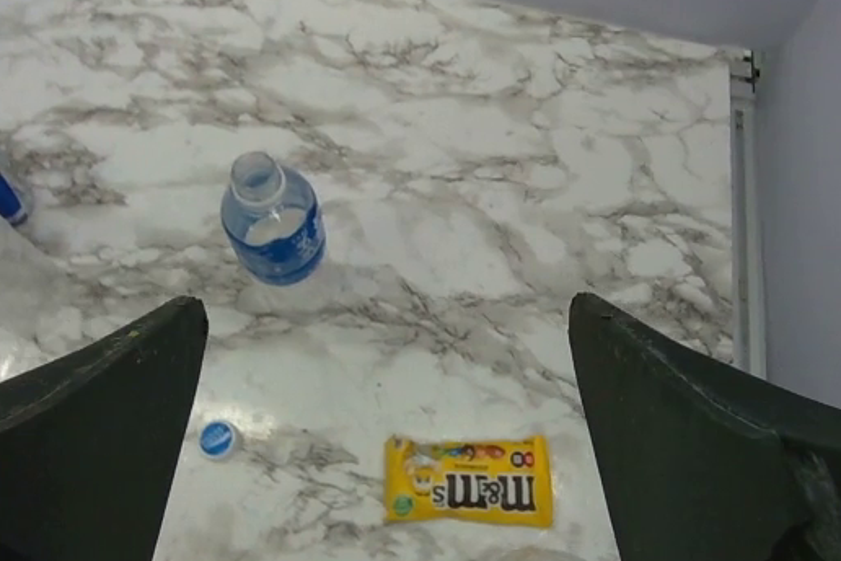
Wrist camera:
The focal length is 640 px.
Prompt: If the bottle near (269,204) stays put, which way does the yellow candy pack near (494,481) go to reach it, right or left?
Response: left

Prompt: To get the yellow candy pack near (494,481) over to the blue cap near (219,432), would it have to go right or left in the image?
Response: left

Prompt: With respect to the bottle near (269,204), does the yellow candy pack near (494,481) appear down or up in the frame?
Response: down

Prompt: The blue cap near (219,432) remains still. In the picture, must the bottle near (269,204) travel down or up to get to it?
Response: down

